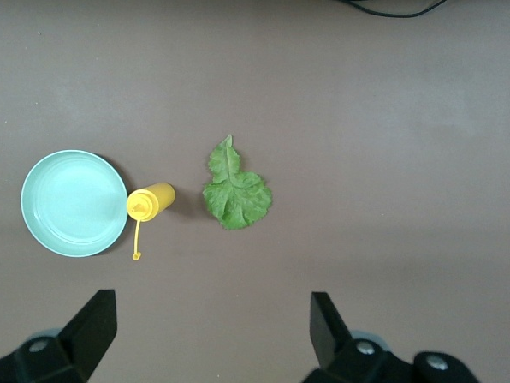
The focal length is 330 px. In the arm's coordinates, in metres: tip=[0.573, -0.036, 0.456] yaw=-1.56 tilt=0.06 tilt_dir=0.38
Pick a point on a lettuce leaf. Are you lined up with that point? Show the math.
Lettuce leaf: at (239, 199)
Going straight down, the gripper lands at: (235, 197)
Error right in the image ≈ 0.006 m
Error up in the image ≈ -0.004 m
Image right, in the arm's axes = (cos(yaw), sin(yaw)) = (cos(-1.56), sin(-1.56)) = (0.011, -1.000)
Image up, in the arm's axes = (-sin(yaw), cos(yaw)) = (1.000, 0.011)
Move = error right × image right + error up × image up = 0.006 × (0.011, -1.000) + (-0.004) × (1.000, 0.011) = (-0.004, -0.006) m
Target = tip + move = (0.573, -0.036) + (-0.004, -0.006) = (0.569, -0.042) m
Length of the move = √((-0.004)² + (-0.006)²) = 0.007 m
Lined up (within 0.02 m)? 0.007 < 0.02, so yes
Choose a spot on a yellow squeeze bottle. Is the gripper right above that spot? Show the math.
Yellow squeeze bottle: at (145, 202)
Going straight down, the gripper lands at: (235, 197)
Error right in the image ≈ -0.124 m
Error up in the image ≈ 0.010 m
Image right, in the arm's axes = (cos(yaw), sin(yaw)) = (cos(-1.56), sin(-1.56)) = (0.011, -1.000)
Image up, in the arm's axes = (-sin(yaw), cos(yaw)) = (1.000, 0.011)
Move = error right × image right + error up × image up = -0.124 × (0.011, -1.000) + 0.010 × (1.000, 0.011) = (0.009, 0.124) m
Target = tip + move = (0.573, -0.036) + (0.009, 0.124) = (0.582, 0.088) m
Length of the move = √(0.009² + 0.124²) = 0.124 m
Lined up (within 0.02 m)? 0.124 ≥ 0.02, so no
